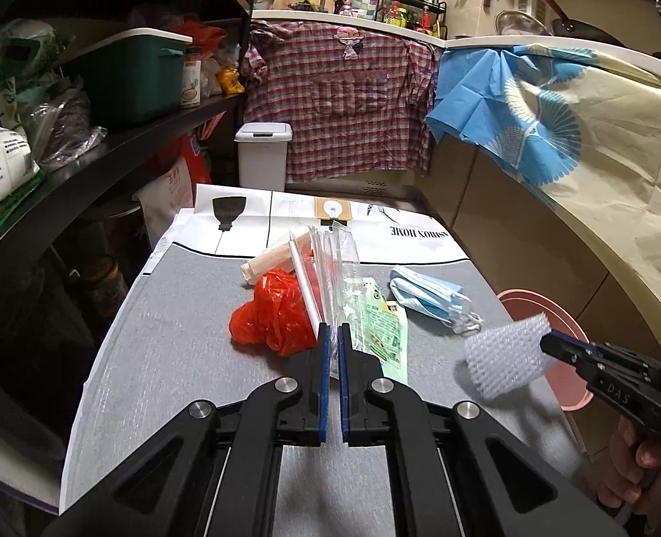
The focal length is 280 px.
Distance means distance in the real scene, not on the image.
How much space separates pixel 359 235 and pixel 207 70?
0.853 meters

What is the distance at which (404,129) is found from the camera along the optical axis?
102.1 centimetres

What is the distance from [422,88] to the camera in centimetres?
88.9

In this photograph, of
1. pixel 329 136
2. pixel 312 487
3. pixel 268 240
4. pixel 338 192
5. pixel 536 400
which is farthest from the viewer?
pixel 338 192

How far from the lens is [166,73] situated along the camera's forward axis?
336 mm

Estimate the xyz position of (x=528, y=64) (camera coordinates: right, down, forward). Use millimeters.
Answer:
(509, -523, 420)

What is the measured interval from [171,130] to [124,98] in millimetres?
117

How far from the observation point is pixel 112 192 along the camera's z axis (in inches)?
15.57

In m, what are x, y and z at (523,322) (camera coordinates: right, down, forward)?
(0.174, 0.051, 0.203)

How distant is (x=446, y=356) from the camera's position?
0.844ft

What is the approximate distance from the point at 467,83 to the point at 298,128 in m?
0.672

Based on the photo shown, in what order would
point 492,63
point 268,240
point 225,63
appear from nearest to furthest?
point 268,240 < point 492,63 < point 225,63

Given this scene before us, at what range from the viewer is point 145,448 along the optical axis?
0.153ft

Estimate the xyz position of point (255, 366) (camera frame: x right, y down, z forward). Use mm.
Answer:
(-67, 87, 228)

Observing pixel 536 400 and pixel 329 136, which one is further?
pixel 329 136

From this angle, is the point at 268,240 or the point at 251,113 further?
the point at 251,113

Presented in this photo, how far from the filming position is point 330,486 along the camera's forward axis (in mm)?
154

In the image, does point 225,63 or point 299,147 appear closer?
point 225,63

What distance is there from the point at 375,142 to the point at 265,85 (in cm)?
51.4

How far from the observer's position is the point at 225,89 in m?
0.826

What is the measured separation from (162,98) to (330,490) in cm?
58.9

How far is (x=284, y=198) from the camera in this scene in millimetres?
414

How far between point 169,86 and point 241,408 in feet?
1.829
